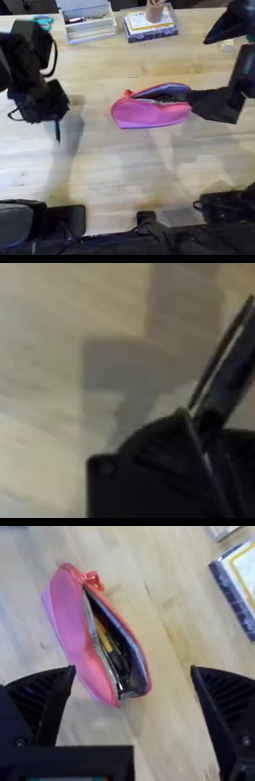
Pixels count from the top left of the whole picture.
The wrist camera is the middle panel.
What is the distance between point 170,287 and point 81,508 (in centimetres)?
11.5

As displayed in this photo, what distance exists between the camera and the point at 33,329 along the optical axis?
0.219m

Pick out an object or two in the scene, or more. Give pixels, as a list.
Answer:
- pen (245, 353)

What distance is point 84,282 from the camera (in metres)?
0.211

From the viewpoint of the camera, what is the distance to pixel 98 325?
220mm

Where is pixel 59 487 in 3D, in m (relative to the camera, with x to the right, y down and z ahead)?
(-0.033, 0.047, 0.254)

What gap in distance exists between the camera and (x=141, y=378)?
23.1 cm

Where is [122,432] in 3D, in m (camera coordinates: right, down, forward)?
(-0.003, 0.019, 0.243)

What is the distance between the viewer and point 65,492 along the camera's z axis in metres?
0.255

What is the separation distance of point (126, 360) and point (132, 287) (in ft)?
0.103

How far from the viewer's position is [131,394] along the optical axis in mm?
234

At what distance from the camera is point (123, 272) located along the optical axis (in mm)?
211

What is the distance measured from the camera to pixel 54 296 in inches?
8.39
